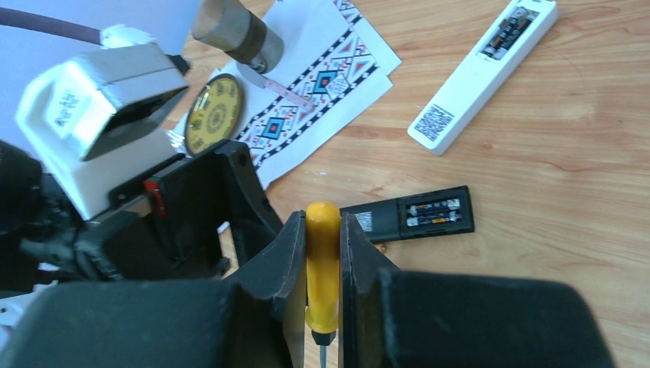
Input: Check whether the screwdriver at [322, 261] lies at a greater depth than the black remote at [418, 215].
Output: No.
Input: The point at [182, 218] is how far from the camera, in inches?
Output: 6.8
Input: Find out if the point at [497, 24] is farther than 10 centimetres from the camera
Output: Yes.
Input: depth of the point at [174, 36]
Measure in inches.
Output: 30.1
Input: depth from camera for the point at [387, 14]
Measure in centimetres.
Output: 38.8
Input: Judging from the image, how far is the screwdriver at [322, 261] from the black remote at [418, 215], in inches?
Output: 6.8
